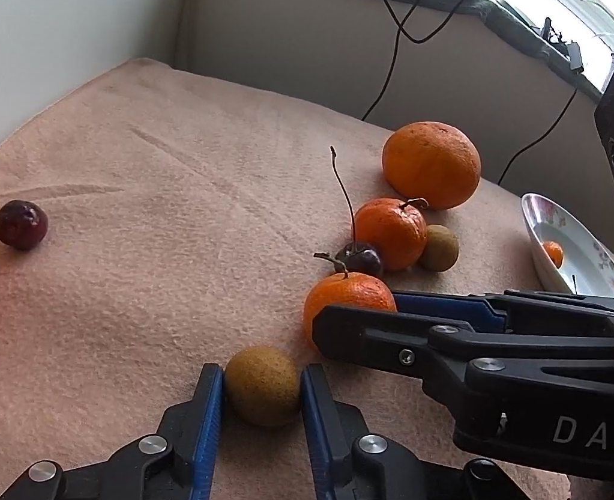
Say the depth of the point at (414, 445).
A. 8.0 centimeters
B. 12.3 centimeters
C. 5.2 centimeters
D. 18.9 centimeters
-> B
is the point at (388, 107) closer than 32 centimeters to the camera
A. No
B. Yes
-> A
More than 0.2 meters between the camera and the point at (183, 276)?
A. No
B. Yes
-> A
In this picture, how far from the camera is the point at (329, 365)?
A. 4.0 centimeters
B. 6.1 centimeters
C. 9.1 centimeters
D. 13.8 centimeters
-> D
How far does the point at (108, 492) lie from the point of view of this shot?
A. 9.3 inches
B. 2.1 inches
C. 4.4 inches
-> B
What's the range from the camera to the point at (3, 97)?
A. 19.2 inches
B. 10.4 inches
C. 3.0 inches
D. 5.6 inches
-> D
